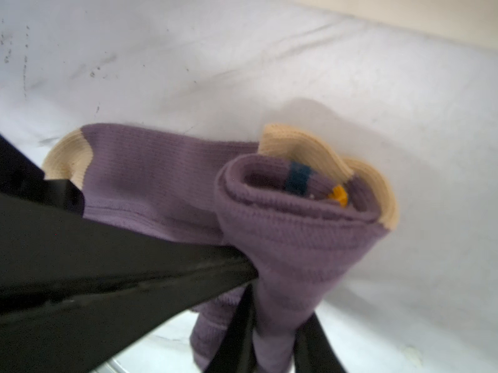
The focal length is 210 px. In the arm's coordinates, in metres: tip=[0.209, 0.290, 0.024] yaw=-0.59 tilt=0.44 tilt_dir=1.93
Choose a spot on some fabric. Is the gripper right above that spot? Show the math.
Fabric: at (170, 186)
Going straight down, the gripper lands at: (280, 279)
Error right in the image ≈ -0.056 m
Error up in the image ≈ 0.043 m
Image right, in the arm's axes = (cos(yaw), sin(yaw)) = (cos(-0.59), sin(-0.59)) = (0.831, -0.556)
Image up, in the arm's axes = (-sin(yaw), cos(yaw)) = (0.556, 0.831)
Move = error right * image right + error up * image up = -0.056 * (0.831, -0.556) + 0.043 * (0.556, 0.831) = (-0.023, 0.067) m
New position = tip + move = (0.209, 0.290) + (-0.023, 0.067) = (0.186, 0.357) m
Distance to move = sqrt((-0.023)^2 + 0.067^2) = 0.071 m
Lined up (within 0.02 m)? 0.071 >= 0.02, so no
